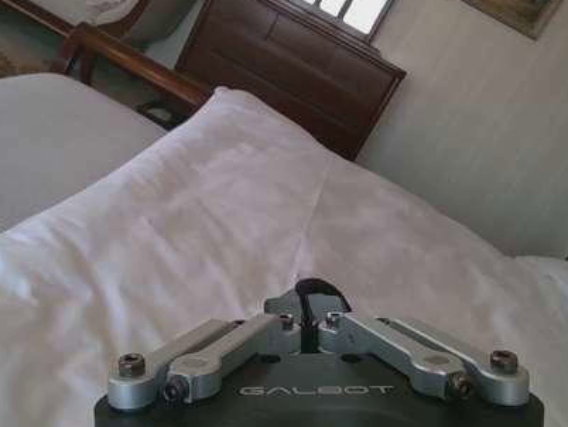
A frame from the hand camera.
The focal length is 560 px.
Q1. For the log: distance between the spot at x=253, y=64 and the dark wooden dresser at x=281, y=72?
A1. around 0.16 meters

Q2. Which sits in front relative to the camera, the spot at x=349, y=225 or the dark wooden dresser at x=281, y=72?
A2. the spot at x=349, y=225

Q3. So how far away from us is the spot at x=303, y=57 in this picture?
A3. around 2.90 meters

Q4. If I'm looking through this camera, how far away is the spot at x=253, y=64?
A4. around 2.94 meters

